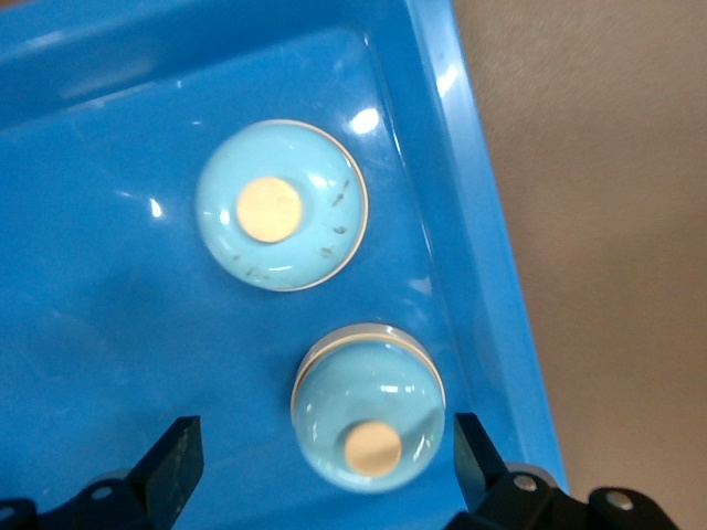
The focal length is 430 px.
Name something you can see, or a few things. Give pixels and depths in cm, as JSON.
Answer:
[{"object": "blue bell", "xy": [370, 404], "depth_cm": 15.2}]

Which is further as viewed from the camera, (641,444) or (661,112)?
(641,444)

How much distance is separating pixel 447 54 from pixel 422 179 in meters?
0.04

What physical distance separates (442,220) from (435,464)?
0.372 feet

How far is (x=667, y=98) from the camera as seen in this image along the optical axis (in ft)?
0.57

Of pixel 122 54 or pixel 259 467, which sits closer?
pixel 122 54

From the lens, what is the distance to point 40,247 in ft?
0.58

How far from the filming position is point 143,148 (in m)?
0.17

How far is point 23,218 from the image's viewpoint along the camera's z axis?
17.4 centimetres

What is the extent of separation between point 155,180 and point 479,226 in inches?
5.06

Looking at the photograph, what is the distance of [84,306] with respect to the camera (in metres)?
0.18

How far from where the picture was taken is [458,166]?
0.15 m

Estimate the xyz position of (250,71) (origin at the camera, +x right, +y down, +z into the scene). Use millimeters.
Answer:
(-41, -76, 166)

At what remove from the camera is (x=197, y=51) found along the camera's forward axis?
0.514ft

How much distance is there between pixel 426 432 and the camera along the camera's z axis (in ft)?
0.51

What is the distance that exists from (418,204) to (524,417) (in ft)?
0.30

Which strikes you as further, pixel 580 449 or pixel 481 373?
pixel 580 449

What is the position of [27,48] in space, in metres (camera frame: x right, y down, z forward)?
(-0.107, -0.071, 0.138)
